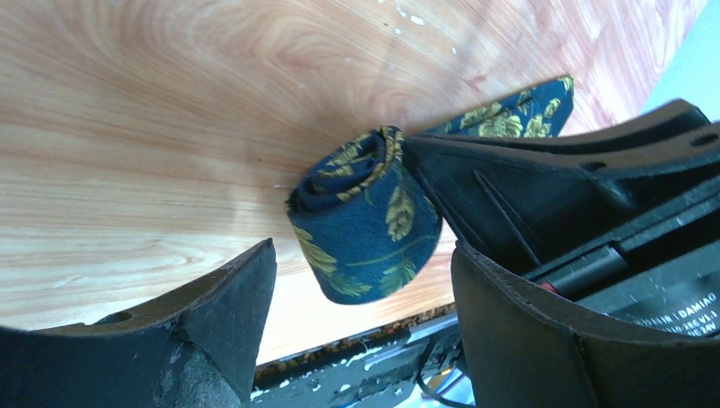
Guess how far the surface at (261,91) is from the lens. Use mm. 142 millimeters
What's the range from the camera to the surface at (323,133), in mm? 172 millimeters
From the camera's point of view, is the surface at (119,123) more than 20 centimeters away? no
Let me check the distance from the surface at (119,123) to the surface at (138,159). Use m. 0.013 meters
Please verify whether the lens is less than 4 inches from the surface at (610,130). no
